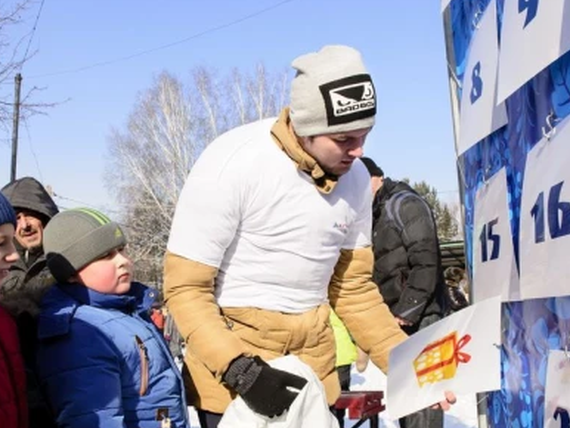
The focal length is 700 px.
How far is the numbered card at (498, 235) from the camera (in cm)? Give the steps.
Endpoints: (495, 173), (509, 301)
Actual size ≈ 35.3 cm
Size in the image = √((509 - 495)² + (301 - 173)²) = 129 px
Depth = focal length × actual size / size in the image = 700 × 35.3 / 129 = 191.6 cm
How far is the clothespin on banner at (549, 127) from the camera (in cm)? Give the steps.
Endpoints: (553, 112), (546, 139)
Actual size ≈ 6.1 cm
Size in the image = √((553 - 546)² + (139 - 112)²) = 28 px
Depth = focal length × actual size / size in the image = 700 × 6.1 / 28 = 152.5 cm
